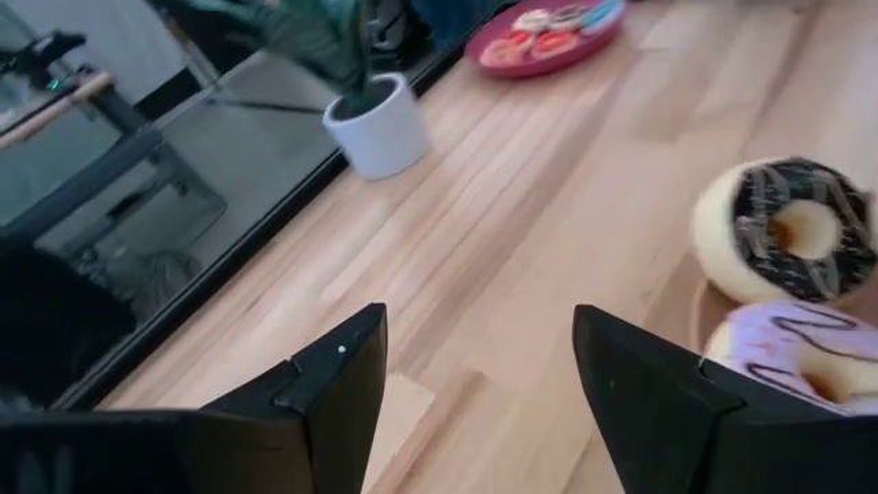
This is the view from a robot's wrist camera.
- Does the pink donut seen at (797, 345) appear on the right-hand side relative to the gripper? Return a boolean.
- true
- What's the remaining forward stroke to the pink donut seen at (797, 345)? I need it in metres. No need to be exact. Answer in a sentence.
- Only counting the approach direction, the pink donut seen at (797, 345) is forward of the fingertip plane by 0.06 metres.
